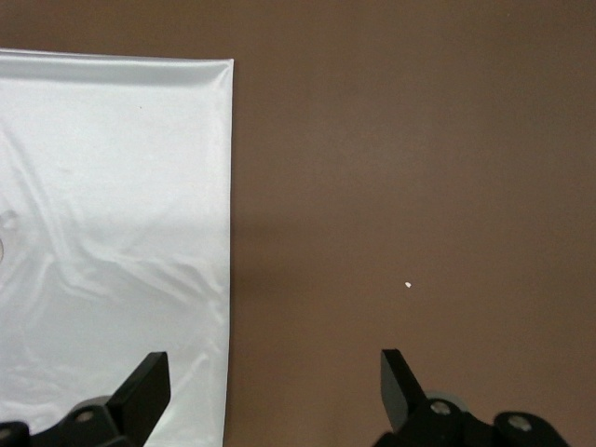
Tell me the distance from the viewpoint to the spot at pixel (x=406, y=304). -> approximately 610 millimeters
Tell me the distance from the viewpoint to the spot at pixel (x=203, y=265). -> approximately 605 millimeters
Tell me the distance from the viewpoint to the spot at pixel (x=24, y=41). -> approximately 566 millimeters
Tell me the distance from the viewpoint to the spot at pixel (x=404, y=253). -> approximately 599 millimeters
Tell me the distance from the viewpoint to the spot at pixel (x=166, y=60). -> approximately 566 millimeters
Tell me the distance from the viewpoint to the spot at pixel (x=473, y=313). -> approximately 610 millimeters
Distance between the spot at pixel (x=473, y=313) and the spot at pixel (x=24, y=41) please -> approximately 855 millimeters
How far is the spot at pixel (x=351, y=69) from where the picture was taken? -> approximately 566 millimeters
